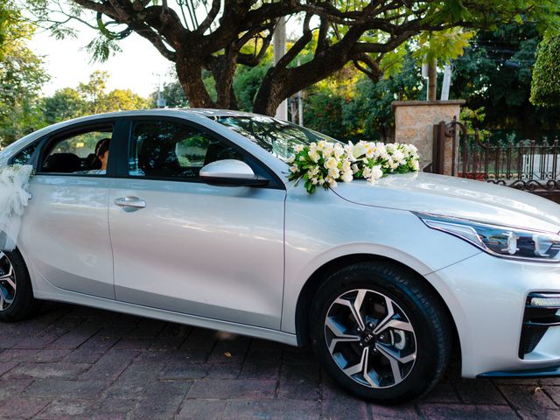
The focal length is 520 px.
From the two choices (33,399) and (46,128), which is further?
(46,128)

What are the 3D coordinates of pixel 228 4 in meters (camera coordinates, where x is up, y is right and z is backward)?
(2.66, -0.66, -6.73)

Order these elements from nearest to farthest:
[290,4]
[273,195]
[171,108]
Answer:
1. [273,195]
2. [171,108]
3. [290,4]

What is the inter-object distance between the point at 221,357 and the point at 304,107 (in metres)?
33.8

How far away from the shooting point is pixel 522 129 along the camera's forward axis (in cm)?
2870

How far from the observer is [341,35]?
983 centimetres

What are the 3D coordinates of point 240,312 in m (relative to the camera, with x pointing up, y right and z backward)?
(-0.60, -0.23, -3.02)

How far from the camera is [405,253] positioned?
98.7 inches

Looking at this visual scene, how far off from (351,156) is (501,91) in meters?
26.6

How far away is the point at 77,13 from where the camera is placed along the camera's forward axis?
24.3ft

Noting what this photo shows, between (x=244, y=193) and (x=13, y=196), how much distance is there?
1.92 m

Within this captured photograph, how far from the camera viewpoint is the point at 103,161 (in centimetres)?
380

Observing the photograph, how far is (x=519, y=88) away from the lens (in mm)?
26531

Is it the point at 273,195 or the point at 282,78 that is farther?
the point at 282,78

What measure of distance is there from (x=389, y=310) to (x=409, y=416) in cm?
54

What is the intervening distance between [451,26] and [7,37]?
661 centimetres

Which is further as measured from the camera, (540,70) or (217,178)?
(540,70)

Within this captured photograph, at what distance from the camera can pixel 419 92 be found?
27062 mm

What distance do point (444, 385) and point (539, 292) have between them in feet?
2.92

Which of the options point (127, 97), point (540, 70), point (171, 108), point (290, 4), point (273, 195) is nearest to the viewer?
point (273, 195)

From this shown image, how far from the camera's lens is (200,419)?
2.61m

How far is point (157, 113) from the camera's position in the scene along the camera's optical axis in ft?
11.6

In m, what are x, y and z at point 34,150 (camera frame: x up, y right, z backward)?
(0.47, -1.91, -4.04)
